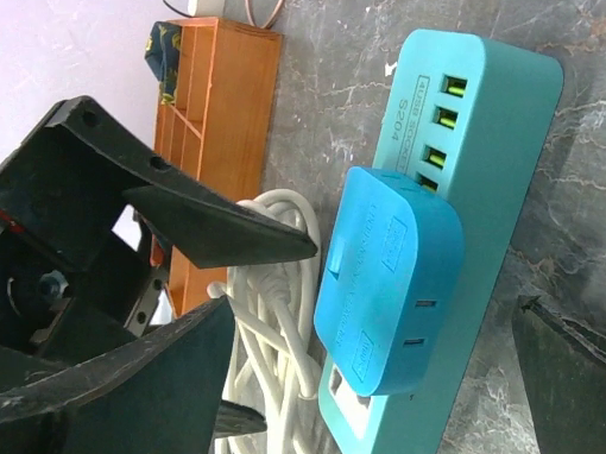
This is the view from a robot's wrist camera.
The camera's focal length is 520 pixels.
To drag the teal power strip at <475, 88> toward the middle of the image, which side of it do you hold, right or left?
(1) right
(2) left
2
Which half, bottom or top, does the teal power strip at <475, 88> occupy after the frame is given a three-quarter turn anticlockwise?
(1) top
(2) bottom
2
